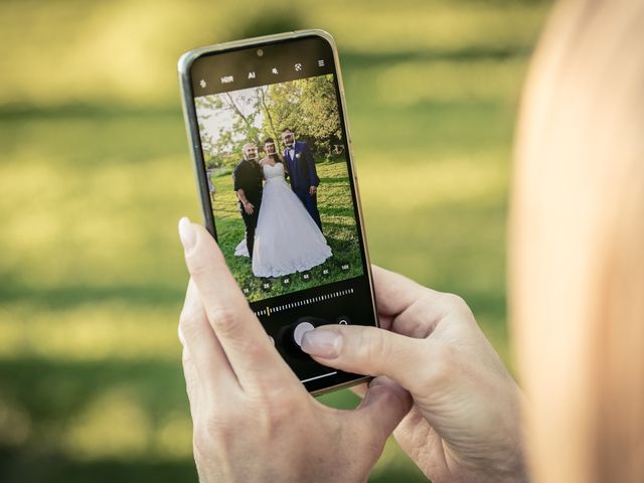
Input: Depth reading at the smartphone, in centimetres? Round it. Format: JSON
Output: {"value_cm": 56}
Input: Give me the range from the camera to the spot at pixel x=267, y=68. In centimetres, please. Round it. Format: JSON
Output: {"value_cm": 56}
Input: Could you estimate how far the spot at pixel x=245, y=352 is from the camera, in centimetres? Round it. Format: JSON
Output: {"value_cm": 49}
